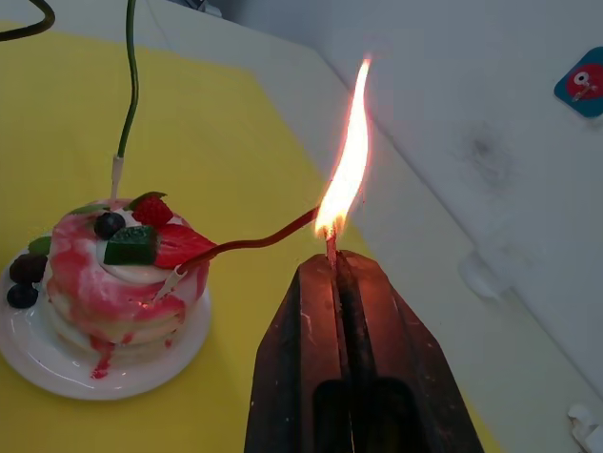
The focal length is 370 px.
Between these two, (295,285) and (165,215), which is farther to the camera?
(165,215)

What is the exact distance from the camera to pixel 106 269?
0.179 m

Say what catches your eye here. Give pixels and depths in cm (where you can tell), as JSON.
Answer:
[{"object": "burning match", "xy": [331, 248], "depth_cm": 9.8}, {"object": "red candle", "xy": [270, 240]}]

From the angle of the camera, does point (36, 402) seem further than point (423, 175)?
No

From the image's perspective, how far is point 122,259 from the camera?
7.03 inches

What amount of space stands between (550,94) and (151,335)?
1.955 feet

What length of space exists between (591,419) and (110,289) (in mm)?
557

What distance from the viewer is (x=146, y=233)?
18.3 cm

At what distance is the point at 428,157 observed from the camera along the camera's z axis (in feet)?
2.172

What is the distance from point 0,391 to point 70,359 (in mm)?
32

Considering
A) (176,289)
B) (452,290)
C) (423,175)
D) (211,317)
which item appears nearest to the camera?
(176,289)

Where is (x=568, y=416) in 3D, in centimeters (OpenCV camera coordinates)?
(31.6, 22.5, 43.4)

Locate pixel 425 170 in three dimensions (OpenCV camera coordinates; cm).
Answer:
(22.4, -10.1, 66.7)

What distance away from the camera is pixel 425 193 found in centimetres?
64.5

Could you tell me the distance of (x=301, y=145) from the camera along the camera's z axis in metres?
0.518

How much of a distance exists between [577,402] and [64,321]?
57.1 centimetres

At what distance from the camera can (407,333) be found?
66 millimetres

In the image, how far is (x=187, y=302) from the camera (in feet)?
0.638
